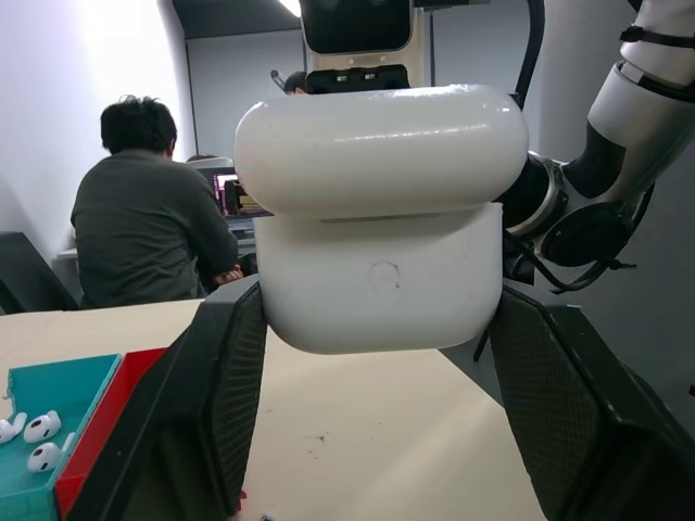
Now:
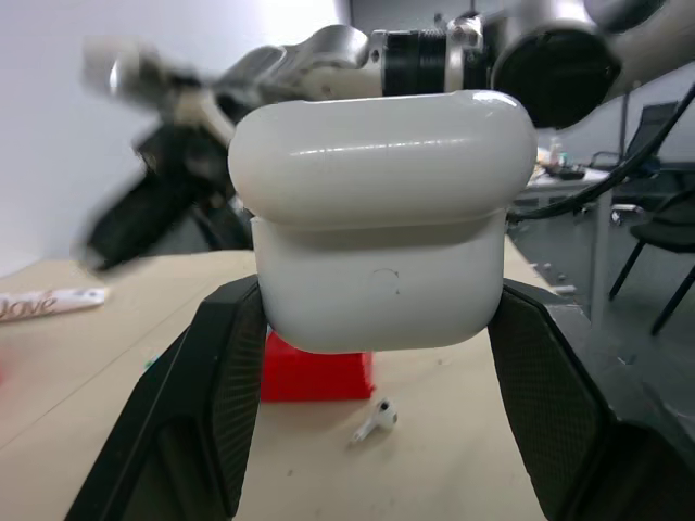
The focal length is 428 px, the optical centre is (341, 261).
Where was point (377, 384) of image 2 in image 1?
[249, 483]
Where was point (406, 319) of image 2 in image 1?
moved
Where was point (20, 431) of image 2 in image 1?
out of view
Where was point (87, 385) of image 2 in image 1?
out of view
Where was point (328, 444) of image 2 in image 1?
out of view
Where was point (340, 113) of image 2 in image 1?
moved
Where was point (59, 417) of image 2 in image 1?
out of view
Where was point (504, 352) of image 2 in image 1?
on the gripper
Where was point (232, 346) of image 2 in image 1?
on the gripper
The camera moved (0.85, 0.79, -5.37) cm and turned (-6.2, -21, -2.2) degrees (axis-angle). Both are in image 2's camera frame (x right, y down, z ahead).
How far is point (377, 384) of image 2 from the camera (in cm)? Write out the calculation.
In image 1: (249, 483)
Lens distortion: small
Corrected for the turn = (249, 483) rotated by (6.2, 21, 2.2) degrees = (401, 424)
Shift in y = 424 - 384 = 40 px
Pixels from centre = 424 - 261 = 163 px
Depth = (focal length × move down - pixels from centre × move ahead) / shift = (428 × 0.79 - 163 × (-5.37)) / 40 = (338.12 - (-875.31)) / 40 = 1213.43 / 40 = 30.3 cm
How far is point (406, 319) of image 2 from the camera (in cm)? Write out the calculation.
In image 1: it moved, so can't triangulate
Depth by eye ≈ 8.4 cm
